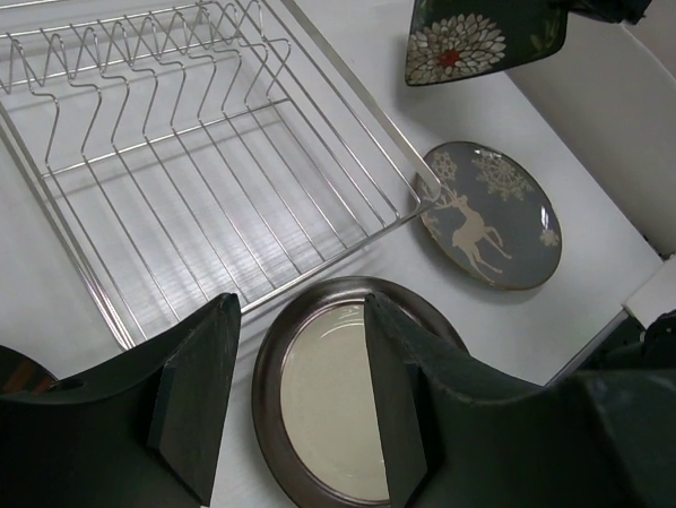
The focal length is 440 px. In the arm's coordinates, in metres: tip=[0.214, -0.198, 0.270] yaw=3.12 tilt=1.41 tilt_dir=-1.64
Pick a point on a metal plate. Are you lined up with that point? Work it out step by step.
Metal plate: at (318, 500)
Going straight down, the gripper lands at: (216, 417)
Offset right in the image ≈ 0.084 m
Offset up in the image ≈ -0.061 m
Image right, in the arm's axes = (cos(yaw), sin(yaw)) = (cos(3.12), sin(3.12)) = (-1.000, 0.022)
Image up, in the arm's axes = (-sin(yaw), cos(yaw)) = (-0.022, -1.000)
Move = offset right * image right + offset up * image up = 0.084 * (-1.000, 0.022) + (-0.061) * (-0.022, -1.000) = (-0.083, 0.063) m
Goal = tip + move = (0.214, -0.198) + (-0.083, 0.063) = (0.131, -0.135) m
Length of the move = sqrt((-0.083)^2 + 0.063^2) = 0.104 m
Lined up (within 0.02 m)? 0.104 >= 0.02, so no
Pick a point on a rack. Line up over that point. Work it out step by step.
Rack: at (195, 157)
Going straight down, the gripper lands at: (216, 417)
Offset right in the image ≈ -0.053 m
Offset up in the image ≈ 0.257 m
Image right, in the arm's axes = (cos(yaw), sin(yaw)) = (cos(3.12), sin(3.12)) = (-1.000, 0.022)
Image up, in the arm's axes = (-sin(yaw), cos(yaw)) = (-0.022, -1.000)
Move = offset right * image right + offset up * image up = -0.053 * (-1.000, 0.022) + 0.257 * (-0.022, -1.000) = (0.047, -0.258) m
Goal = tip + move = (0.214, -0.198) + (0.047, -0.258) = (0.261, -0.456) m
Length of the move = sqrt(0.047^2 + (-0.258)^2) = 0.262 m
Lined up before the move (within 0.02 m)? 0.262 >= 0.02, so no
